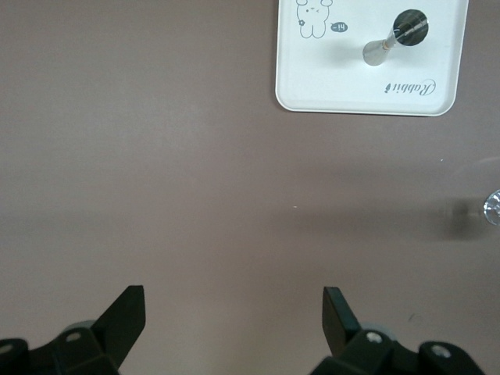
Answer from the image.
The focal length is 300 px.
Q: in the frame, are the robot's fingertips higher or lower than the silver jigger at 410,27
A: lower
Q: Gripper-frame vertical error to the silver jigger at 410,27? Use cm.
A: up 25.6 cm
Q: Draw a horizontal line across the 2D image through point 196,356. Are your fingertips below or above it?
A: above
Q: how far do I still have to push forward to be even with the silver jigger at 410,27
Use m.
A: 0.254 m
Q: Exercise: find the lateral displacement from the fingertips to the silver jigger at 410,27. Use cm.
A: right 21.8 cm
